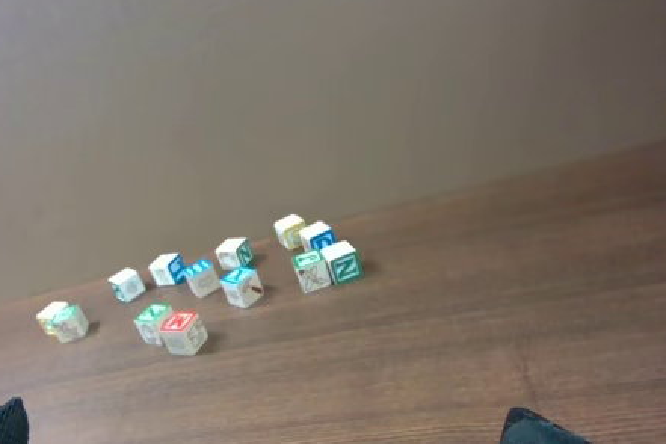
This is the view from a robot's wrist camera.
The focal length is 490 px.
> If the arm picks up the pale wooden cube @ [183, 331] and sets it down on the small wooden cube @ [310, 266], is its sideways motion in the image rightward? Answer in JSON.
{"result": "yes"}
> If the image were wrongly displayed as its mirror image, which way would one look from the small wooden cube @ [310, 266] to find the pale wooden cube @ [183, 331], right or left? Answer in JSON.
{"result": "right"}
